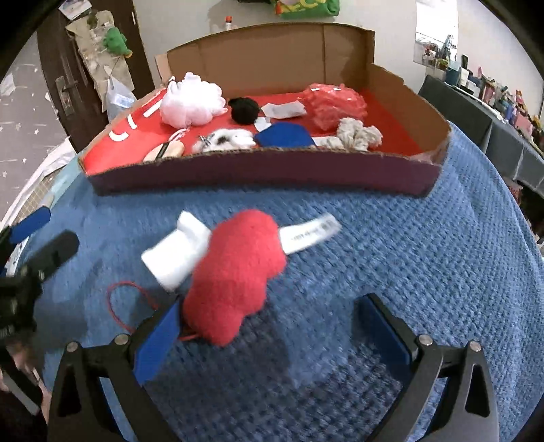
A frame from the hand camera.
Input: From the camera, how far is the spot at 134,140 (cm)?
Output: 22.1
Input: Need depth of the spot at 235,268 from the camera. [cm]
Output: 9.7
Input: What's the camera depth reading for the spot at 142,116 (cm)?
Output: 24.0
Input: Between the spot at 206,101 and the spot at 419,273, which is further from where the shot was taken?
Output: spot at 206,101
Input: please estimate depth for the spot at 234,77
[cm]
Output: 28.4
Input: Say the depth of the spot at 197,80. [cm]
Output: 20.0
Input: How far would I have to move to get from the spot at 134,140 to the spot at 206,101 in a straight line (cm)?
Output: 11.5
